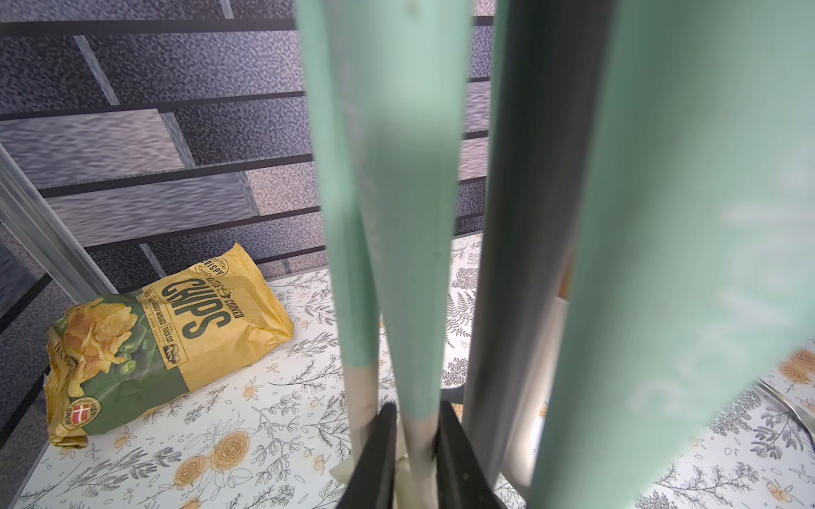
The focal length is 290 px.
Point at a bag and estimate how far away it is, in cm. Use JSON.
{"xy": [140, 347], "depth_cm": 33.6}
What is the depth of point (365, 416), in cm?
8.7
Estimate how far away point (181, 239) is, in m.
0.500
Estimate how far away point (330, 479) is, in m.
0.301
